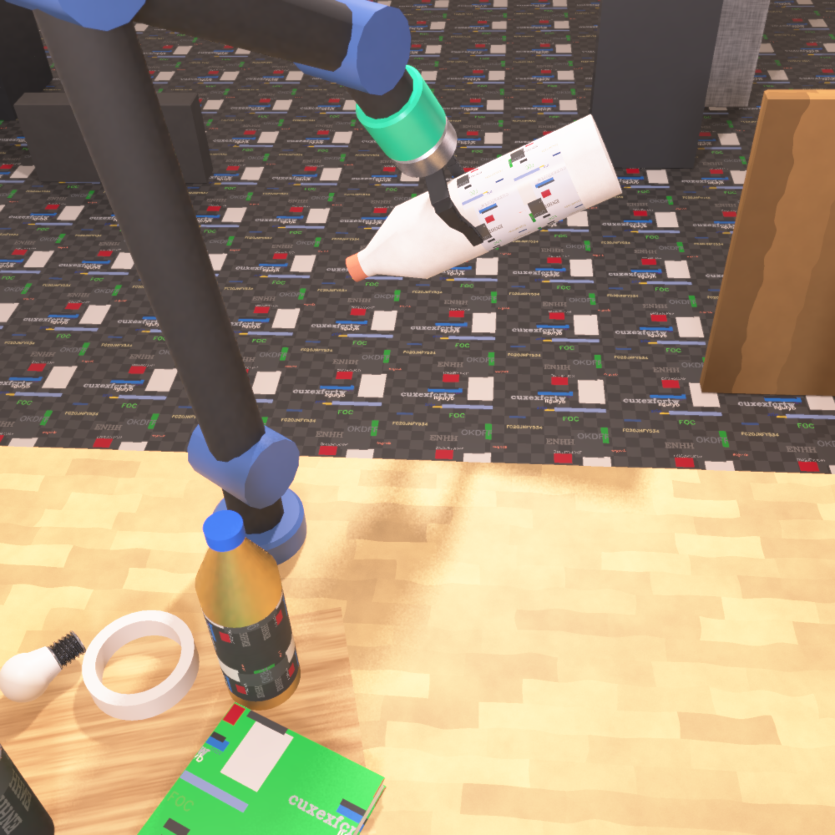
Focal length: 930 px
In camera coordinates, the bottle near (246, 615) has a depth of 72.0 cm.
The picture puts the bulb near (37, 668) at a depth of 81.2 cm.
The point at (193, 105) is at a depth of 272.9 cm.
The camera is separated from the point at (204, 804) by 73.6 cm.
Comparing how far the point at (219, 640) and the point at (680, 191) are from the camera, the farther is the point at (680, 191).
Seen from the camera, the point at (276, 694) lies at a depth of 80.3 cm.
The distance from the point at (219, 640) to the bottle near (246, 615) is 4.8 cm.
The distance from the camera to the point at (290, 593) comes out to 90.5 cm.
